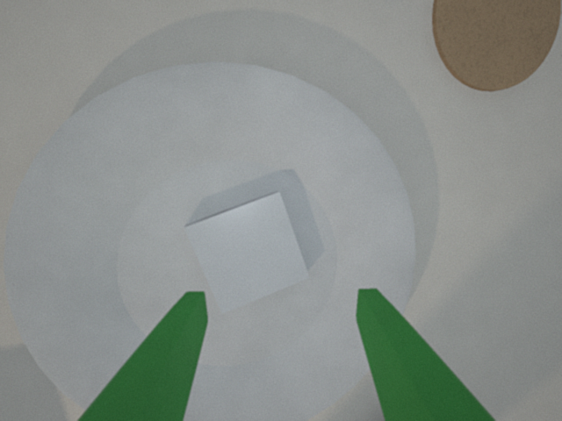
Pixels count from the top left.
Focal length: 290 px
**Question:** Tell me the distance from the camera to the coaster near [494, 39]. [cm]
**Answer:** Around 20.1cm.

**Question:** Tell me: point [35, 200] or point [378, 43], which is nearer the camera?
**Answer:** Point [35, 200] is closer.

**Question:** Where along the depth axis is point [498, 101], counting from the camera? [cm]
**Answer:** Somewhere near 21.4cm.

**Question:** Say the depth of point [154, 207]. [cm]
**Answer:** 18.1cm from the camera.

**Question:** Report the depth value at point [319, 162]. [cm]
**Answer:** Roughly 18.9cm from the viewpoint.

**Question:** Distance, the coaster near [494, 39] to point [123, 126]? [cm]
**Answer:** They're about 24.6cm apart.

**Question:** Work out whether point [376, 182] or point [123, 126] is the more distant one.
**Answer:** Point [376, 182] is more distant.

